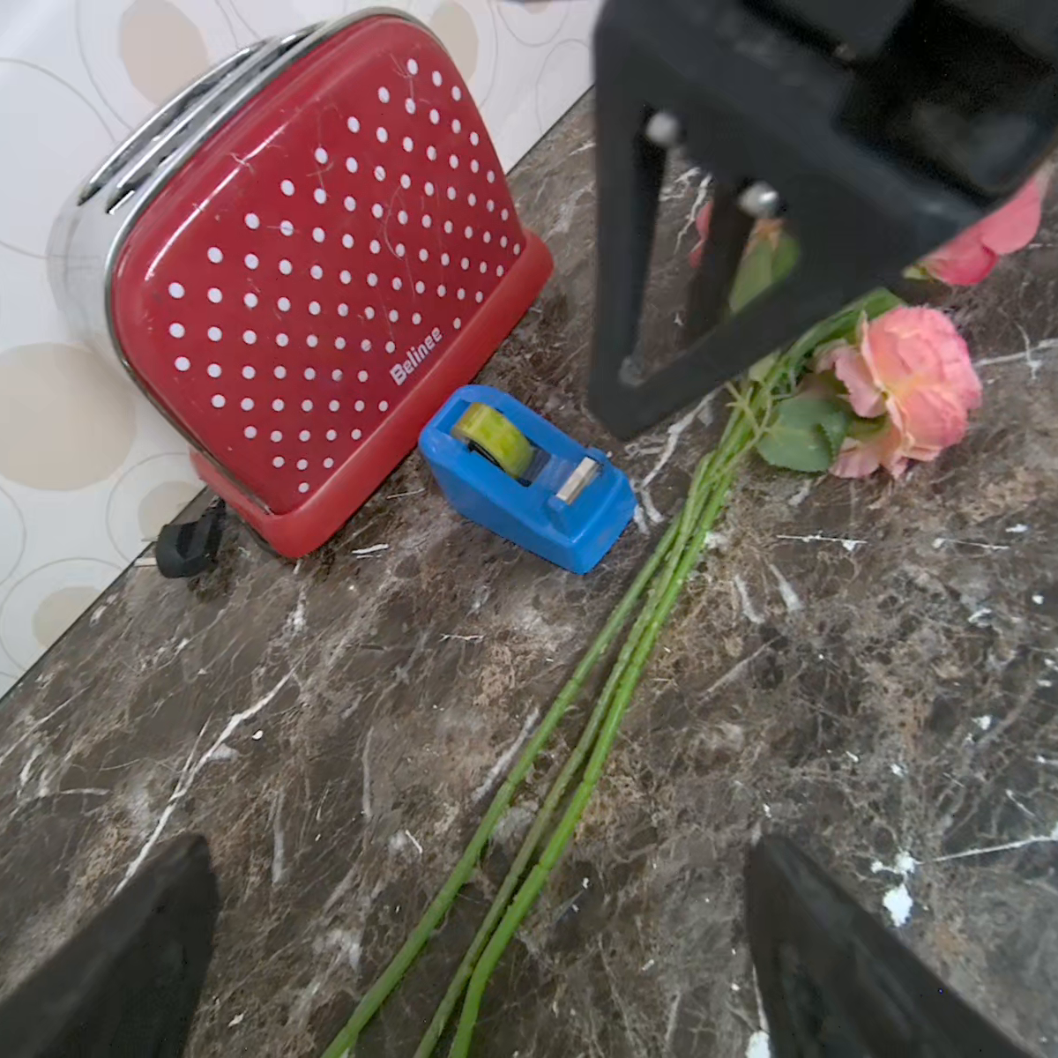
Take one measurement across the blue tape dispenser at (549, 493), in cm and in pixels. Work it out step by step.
True span ≈ 12.2 cm
Endpoints: (430, 421), (619, 536)
Apparent span = √((619 − 430)² + (536 − 421)²) = 221 px
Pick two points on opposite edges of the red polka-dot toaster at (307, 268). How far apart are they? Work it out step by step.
True span ≈ 24.1 cm
Endpoints: (152, 402), (481, 120)
Apparent span = √((481 − 152)² + (402 − 120)²) = 433 px
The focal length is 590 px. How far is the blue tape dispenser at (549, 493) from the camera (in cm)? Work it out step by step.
Distance from the camera = focal length × true span ÷ apparent span = 590 × 12.2 ÷ 221 = 32.6 cm
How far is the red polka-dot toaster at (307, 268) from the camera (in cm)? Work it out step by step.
Distance from the camera = focal length × true span ÷ apparent span = 590 × 24.1 ÷ 433 = 32.8 cm
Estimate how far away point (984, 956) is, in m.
0.18
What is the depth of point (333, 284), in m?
0.32
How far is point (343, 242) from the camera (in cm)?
31.6
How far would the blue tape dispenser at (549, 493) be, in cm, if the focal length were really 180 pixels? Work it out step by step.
Distance from the camera = focal length × true span ÷ apparent span = 180 × 12.2 ÷ 221 = 9.9 cm
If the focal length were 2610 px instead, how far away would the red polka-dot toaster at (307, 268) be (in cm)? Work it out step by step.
Distance from the camera = focal length × true span ÷ apparent span = 2610 × 24.1 ÷ 433 = 145.3 cm
